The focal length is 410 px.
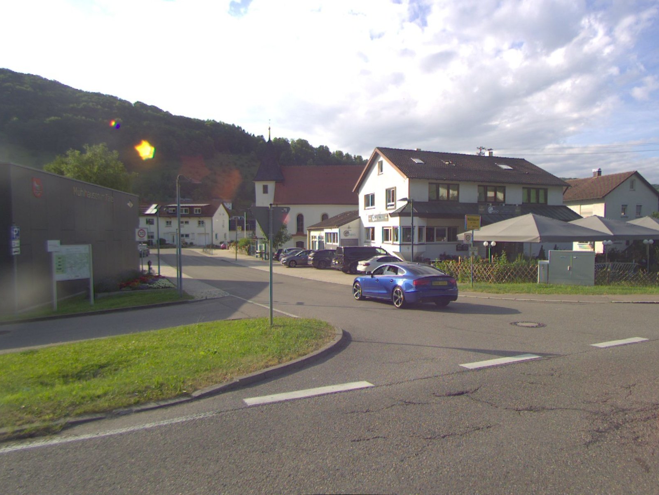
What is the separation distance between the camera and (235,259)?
4505 centimetres

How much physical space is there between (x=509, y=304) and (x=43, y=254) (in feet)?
64.3

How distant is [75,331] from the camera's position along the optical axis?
11.2m

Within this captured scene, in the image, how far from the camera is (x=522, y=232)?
20.5 m

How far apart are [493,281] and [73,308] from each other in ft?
56.7

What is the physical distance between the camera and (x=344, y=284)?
68.8 feet

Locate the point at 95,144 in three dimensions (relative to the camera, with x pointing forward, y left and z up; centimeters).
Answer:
(5617, 3131, 1324)

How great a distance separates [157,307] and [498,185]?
29869 mm

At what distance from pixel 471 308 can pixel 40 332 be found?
39.1 ft

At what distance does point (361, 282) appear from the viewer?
1465 centimetres

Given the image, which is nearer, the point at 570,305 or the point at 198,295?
the point at 570,305

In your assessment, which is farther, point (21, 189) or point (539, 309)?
point (21, 189)

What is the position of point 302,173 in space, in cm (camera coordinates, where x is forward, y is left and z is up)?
(6731, 439, 1165)

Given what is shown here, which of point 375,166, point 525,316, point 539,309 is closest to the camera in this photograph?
point 525,316

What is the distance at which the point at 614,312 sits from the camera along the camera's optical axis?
398 inches

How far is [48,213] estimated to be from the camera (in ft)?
63.5

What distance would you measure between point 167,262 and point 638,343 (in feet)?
138

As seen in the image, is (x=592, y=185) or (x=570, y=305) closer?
(x=570, y=305)

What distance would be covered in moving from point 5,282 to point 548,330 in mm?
19272

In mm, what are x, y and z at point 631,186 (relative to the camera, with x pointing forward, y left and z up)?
(42141, -32511, 6320)

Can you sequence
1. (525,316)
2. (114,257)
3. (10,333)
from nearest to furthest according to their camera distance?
1. (525,316)
2. (10,333)
3. (114,257)

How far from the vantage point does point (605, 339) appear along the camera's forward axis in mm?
6915

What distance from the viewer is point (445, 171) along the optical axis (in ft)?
106
